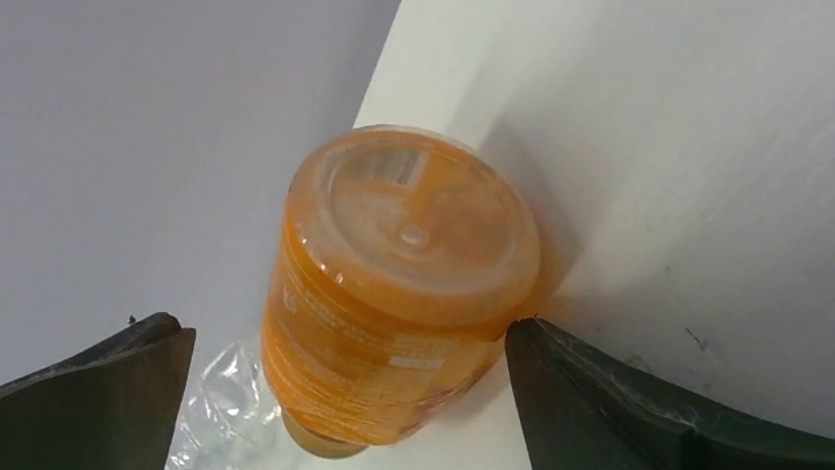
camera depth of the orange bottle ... 0.122m
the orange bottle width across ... 0.055m
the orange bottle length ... 0.080m
